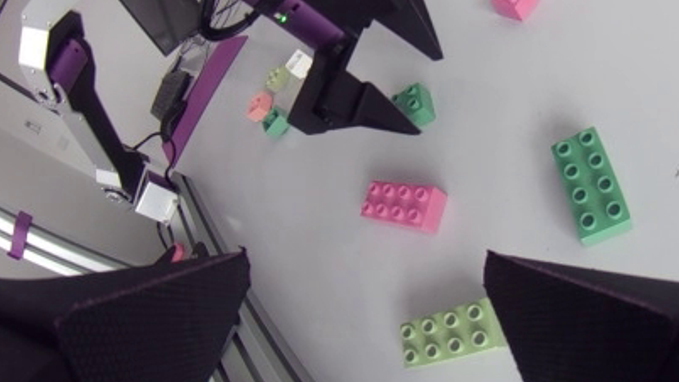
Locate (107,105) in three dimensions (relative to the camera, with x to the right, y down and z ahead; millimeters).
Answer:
(-1756, -598, 2459)

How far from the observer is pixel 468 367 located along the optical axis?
213mm

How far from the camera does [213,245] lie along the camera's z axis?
18.41 inches

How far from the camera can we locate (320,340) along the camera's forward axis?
12.27 inches

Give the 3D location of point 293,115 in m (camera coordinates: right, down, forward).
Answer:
(-0.029, -0.047, 0.237)

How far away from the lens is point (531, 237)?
0.22m

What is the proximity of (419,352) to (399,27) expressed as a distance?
24.1cm

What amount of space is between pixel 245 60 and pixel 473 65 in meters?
0.56

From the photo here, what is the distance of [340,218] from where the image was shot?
350mm

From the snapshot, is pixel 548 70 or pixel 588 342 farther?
pixel 548 70

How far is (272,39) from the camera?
2.220ft

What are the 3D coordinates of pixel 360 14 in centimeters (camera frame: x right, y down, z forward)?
(1.1, -9.9, 20.1)

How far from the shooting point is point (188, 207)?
0.55m

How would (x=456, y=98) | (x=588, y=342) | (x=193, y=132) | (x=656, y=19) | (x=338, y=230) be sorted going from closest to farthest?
(x=588, y=342)
(x=656, y=19)
(x=456, y=98)
(x=338, y=230)
(x=193, y=132)

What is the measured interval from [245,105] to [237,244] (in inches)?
10.42

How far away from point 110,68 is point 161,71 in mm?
410

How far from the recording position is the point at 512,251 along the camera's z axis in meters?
0.22

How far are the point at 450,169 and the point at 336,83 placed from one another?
0.366 ft

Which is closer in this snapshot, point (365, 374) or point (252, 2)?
point (252, 2)

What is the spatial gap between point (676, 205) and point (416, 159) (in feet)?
0.67

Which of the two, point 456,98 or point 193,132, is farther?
point 193,132

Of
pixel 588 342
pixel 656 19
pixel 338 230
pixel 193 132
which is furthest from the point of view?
pixel 193 132

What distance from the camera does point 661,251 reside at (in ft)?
0.50
